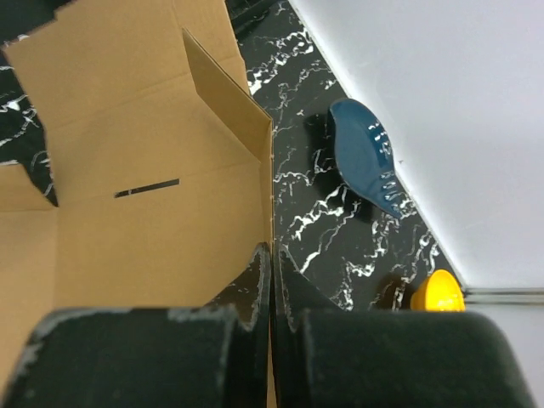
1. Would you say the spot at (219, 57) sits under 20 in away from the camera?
Yes.
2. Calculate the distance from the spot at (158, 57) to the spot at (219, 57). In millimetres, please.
44 mm.
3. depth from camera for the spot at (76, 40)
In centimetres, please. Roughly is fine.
22 cm.
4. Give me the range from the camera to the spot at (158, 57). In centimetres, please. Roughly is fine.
21 cm.
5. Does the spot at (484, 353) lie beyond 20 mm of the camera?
Yes.
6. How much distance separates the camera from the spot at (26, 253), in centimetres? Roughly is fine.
25 cm.
